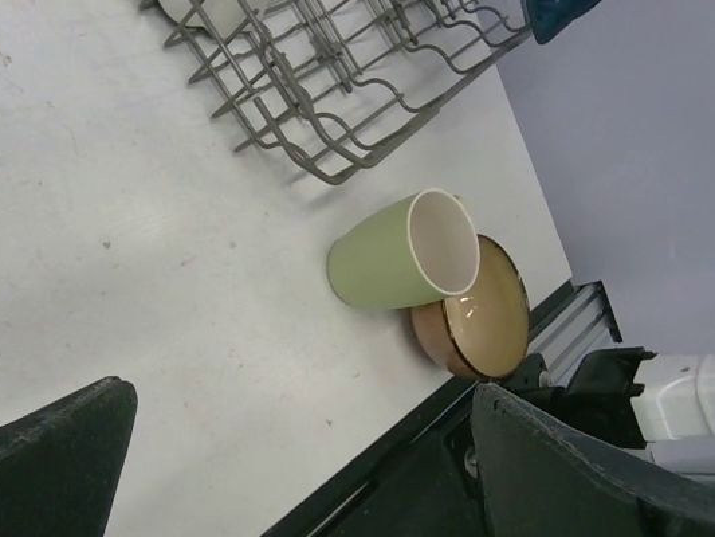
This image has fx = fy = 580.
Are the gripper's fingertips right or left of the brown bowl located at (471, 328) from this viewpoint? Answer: Left.
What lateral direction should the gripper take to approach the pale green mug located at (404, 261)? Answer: Right.
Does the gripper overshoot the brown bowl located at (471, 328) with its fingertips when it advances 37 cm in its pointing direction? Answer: Yes.
